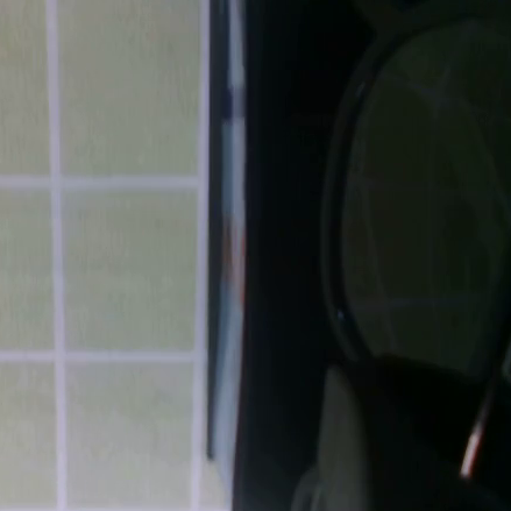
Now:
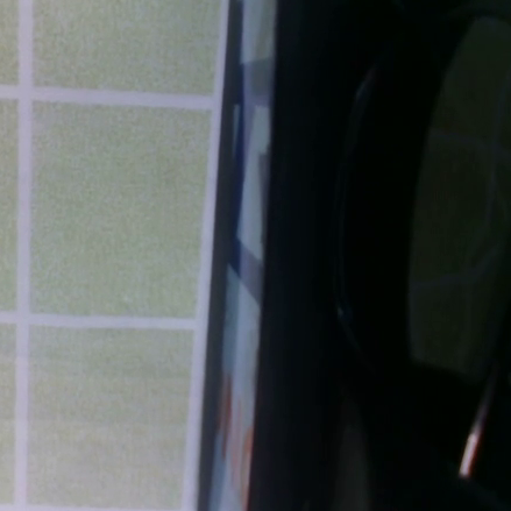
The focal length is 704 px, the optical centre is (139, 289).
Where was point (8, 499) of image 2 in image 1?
[50, 346]
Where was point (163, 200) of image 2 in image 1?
[169, 74]
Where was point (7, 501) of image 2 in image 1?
[49, 348]
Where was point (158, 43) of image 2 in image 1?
out of view
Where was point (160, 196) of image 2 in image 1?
[166, 70]
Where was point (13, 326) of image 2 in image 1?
[48, 190]
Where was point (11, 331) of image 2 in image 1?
[46, 194]
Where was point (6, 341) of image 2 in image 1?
[43, 204]
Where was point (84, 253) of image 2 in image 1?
[105, 123]
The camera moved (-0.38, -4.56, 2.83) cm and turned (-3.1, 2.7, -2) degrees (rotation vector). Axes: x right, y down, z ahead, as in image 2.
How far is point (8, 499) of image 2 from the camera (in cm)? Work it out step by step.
Match in image 1: (50, 346)
Lens distortion: small
With the camera's turn undone = (50, 346) rotated by (3.1, -2.7, 2) degrees = (15, 304)
Shift in y = 304 - 499 = -195 px
Pixels from centre = 304 - 289 = 15 px
Depth = (focal length × move down - pixels from centre × move ahead) / shift = (704 × (-4.56) - 15 × 2.83) / (-195) = (-3210.24 - 42.45) / (-195) = -3252.69 / (-195) = 16.7 cm
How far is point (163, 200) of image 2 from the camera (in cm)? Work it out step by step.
Match in image 1: (169, 74)
Lens distortion: small
With the camera's turn undone = (169, 74) rotated by (3.1, -2.7, 2) degrees = (144, 33)
Shift in y = 33 - 200 = -167 px
Pixels from centre = 33 - 289 = -256 px
Depth = (focal length × move down - pixels from centre × move ahead) / shift = (704 × (-4.56) - (-256) × 2.83) / (-167) = (-3210.24 - (-724.48)) / (-167) = -2485.76 / (-167) = 14.9 cm
